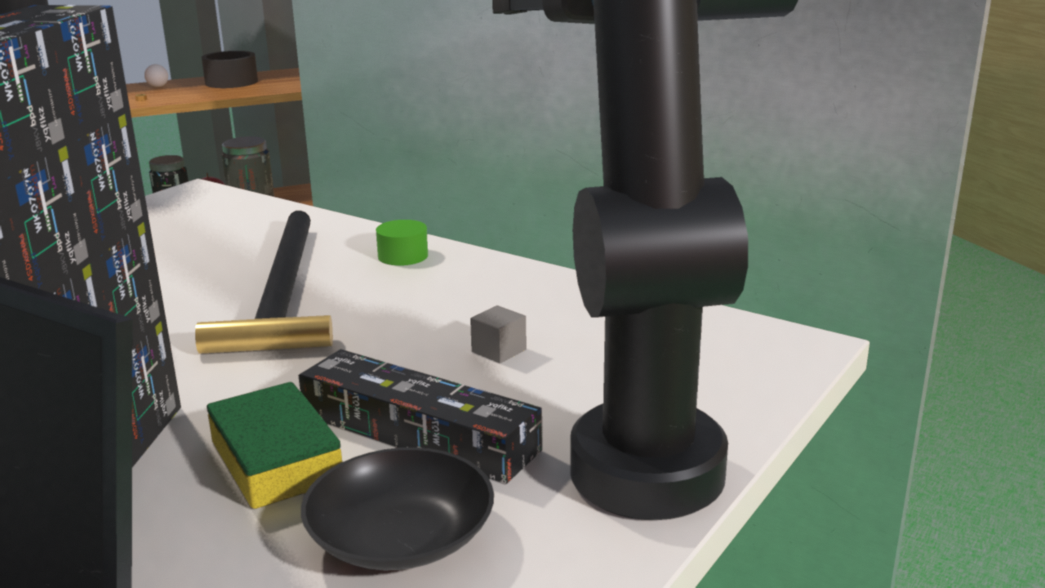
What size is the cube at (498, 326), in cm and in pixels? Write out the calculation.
Physical size: about 4.9 cm
Opposite edges: (498, 305), (498, 362)
Size in the image = 362 - 305 = 57 px
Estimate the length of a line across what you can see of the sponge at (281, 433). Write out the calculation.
Physical size: about 6.9 cm
Opposite edges: (227, 465), (317, 412)
Size in the image = sqrt((317 - 227)^2 + (465 - 412)^2) = 104 px
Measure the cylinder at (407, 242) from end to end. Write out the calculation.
Physical size: about 5.1 cm
Opposite edges: (376, 244), (427, 241)
Size in the image = sqrt((427 - 376)^2 + (244 - 241)^2) = 51 px
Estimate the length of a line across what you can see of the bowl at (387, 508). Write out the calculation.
Physical size: about 11.6 cm
Opposite edges: (301, 508), (491, 508)
Size in the image = 491 - 301 = 190 px
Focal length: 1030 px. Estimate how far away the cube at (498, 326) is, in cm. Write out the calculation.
Depth = focal length * physical size / size in the image = 1030 * 4.9 / 57 = 88.5 cm
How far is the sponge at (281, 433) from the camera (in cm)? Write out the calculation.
Depth = focal length * physical size / size in the image = 1030 * 6.9 / 104 = 68.3 cm
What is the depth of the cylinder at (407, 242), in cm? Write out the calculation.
Depth = focal length * physical size / size in the image = 1030 * 5.1 / 51 = 103.0 cm
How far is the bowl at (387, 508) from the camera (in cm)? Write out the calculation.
Depth = focal length * physical size / size in the image = 1030 * 11.6 / 190 = 62.9 cm
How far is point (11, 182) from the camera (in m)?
0.56
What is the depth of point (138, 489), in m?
0.69
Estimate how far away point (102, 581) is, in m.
0.45
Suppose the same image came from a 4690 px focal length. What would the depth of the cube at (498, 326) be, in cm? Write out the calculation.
Depth = focal length * physical size / size in the image = 4690 * 4.9 / 57 = 403.2 cm
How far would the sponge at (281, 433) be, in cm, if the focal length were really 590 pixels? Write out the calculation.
Depth = focal length * physical size / size in the image = 590 * 6.9 / 104 = 39.1 cm
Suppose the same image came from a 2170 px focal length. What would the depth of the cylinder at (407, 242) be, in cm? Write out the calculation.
Depth = focal length * physical size / size in the image = 2170 * 5.1 / 51 = 217.0 cm
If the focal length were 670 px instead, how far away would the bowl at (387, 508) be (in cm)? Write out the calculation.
Depth = focal length * physical size / size in the image = 670 * 11.6 / 190 = 40.9 cm
